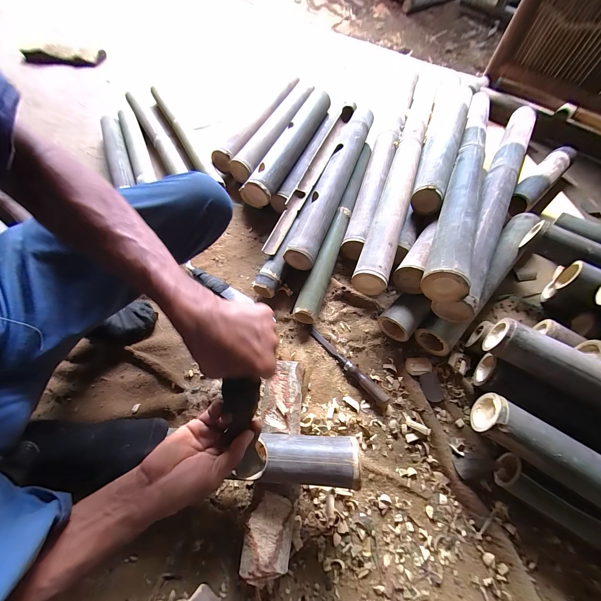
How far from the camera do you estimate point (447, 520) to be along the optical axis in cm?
45.1

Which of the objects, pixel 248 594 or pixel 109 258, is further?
pixel 248 594

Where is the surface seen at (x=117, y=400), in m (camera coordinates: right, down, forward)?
(-0.383, 0.209, 0.538)

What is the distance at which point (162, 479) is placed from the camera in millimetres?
286

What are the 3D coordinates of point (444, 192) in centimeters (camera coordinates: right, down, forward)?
(35.2, -26.4, 62.9)

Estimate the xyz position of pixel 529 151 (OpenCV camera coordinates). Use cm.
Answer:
(82.5, -53.6, 92.3)

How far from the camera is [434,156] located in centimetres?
69.4

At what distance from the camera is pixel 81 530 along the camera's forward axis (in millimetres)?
257

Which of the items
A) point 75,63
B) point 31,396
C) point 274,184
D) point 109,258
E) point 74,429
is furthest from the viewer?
point 75,63

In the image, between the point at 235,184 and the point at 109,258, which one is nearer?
the point at 109,258

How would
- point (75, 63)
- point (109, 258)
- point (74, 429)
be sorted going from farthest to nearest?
point (75, 63), point (74, 429), point (109, 258)

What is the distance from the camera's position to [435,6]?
1.728 m

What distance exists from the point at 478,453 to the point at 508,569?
0.532 ft

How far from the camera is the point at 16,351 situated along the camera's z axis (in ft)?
1.050

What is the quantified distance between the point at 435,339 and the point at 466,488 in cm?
27.1

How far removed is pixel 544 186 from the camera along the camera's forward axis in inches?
28.85

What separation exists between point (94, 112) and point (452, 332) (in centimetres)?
142.7

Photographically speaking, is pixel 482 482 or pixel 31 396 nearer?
pixel 31 396

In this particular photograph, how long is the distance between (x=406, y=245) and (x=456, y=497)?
517 millimetres

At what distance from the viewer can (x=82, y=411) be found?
52.6 centimetres

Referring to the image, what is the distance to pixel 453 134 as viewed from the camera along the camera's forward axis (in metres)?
0.685

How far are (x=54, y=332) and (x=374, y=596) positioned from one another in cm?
62.6

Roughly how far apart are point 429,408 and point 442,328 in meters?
0.165
